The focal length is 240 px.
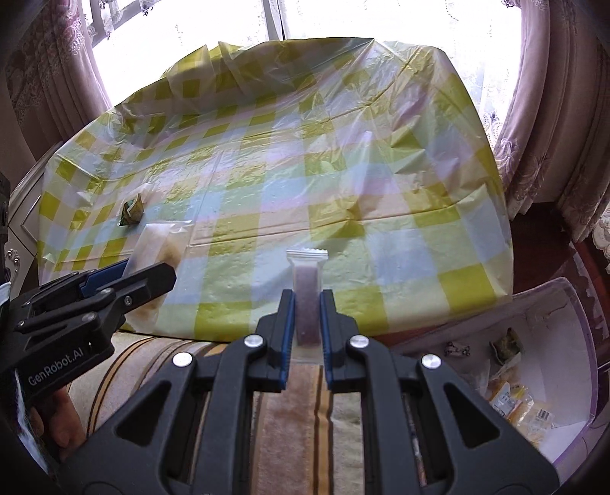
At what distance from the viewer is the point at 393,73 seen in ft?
1.04

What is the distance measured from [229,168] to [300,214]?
16.5cm

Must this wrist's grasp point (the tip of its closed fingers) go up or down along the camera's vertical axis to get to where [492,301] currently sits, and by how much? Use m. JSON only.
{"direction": "down", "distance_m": 0.024}

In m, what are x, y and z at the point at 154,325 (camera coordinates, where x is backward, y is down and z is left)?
(-0.191, 0.091, 0.158)

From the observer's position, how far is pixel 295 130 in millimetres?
397

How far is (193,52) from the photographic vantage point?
1.425ft

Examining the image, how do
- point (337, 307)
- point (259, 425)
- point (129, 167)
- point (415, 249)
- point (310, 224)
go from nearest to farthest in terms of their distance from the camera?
point (259, 425)
point (337, 307)
point (415, 249)
point (310, 224)
point (129, 167)

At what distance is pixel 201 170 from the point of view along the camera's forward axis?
0.36 meters

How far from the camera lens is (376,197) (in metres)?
0.26

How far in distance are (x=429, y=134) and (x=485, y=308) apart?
0.736ft

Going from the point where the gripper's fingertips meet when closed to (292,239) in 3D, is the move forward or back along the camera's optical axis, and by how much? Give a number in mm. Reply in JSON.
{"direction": "forward", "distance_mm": 109}

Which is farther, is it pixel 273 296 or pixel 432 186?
pixel 432 186

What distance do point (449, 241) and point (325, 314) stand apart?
17.9cm

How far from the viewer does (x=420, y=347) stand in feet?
0.74

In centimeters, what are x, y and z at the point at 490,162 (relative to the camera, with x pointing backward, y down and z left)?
(-19.2, -8.3, -20.2)

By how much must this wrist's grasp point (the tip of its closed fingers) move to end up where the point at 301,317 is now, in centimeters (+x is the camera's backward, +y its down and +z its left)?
(1.8, 0.3, 0.5)

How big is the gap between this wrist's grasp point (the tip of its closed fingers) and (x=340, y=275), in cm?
8.1

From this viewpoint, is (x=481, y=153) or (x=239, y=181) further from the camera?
(x=239, y=181)

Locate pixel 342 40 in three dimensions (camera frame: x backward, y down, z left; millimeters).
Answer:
(-436, -501, -86)

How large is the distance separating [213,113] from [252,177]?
0.38 metres

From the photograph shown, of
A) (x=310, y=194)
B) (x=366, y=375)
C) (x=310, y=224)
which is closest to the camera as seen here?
(x=366, y=375)

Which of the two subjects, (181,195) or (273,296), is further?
(181,195)

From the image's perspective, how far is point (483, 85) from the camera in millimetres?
627

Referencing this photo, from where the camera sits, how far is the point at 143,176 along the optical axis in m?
0.40

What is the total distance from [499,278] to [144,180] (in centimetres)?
59.0

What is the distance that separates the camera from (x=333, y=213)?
25.0 cm

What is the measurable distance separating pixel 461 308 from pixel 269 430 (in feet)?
0.58
